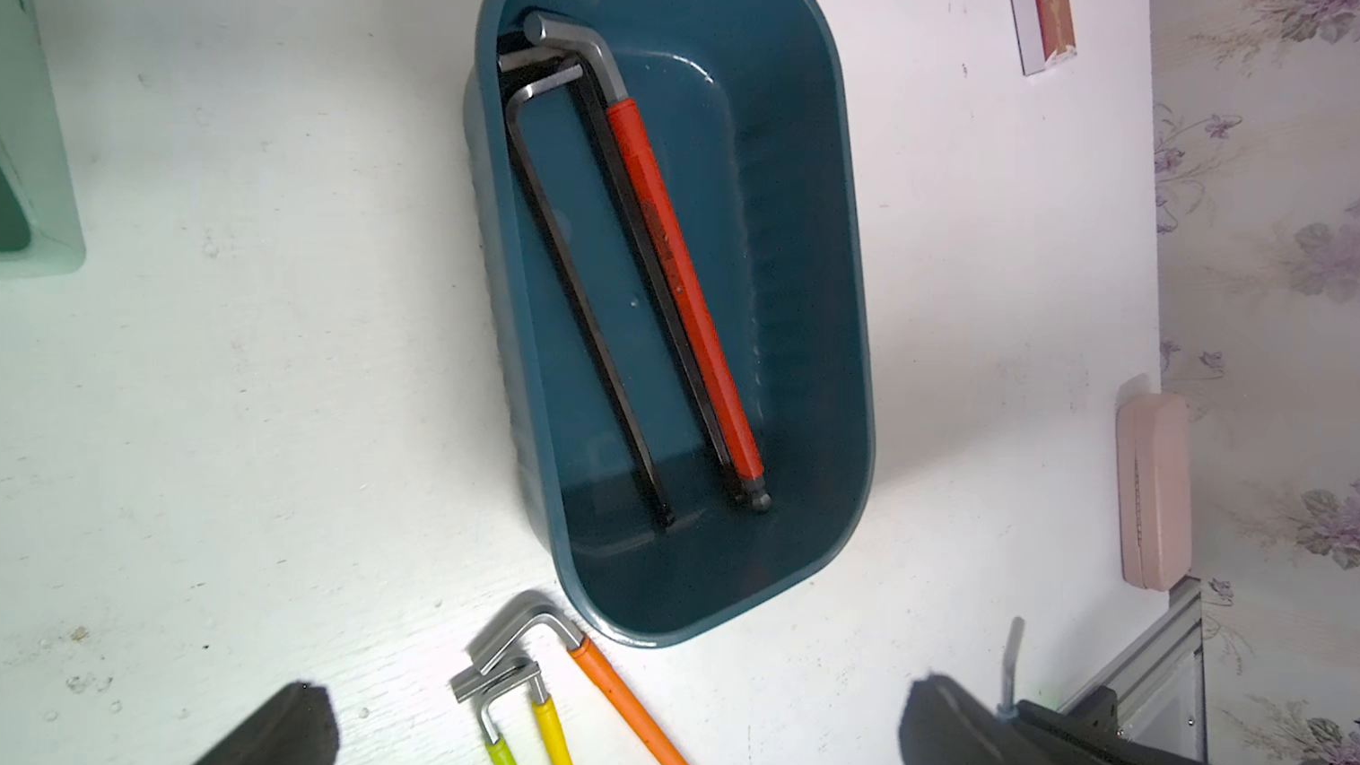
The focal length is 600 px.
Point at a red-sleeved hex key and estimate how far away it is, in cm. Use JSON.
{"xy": [680, 300], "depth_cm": 28.9}
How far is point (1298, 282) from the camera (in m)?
0.558
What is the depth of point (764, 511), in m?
0.308
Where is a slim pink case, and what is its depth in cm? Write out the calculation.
Location: (1156, 487)
Edge pixels: (1150, 391), (1158, 590)
Size in pixels = sqrt((1158 - 1150)^2 + (590 - 391)^2) = 199 px
Actual size: about 17.0 cm
Distance from the camera = focal length * actual size / size in pixels = 600 * 17.0 / 199 = 51.3 cm
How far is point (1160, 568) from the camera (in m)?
0.542
